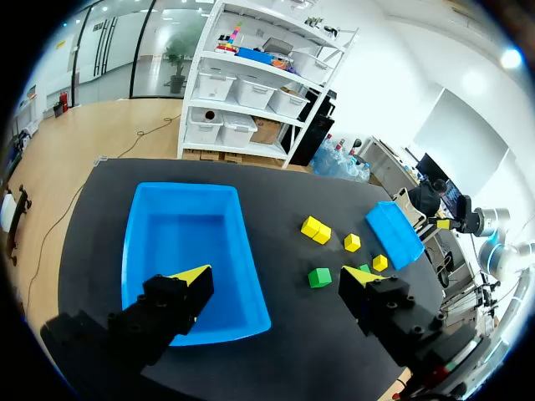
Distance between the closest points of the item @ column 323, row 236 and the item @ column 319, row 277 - 7.8cm
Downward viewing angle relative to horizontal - 42°
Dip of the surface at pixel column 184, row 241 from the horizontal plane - 1°
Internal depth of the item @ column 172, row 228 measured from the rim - 6.8cm
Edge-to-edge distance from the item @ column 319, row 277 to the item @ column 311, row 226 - 8.5cm
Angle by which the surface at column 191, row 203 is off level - 90°
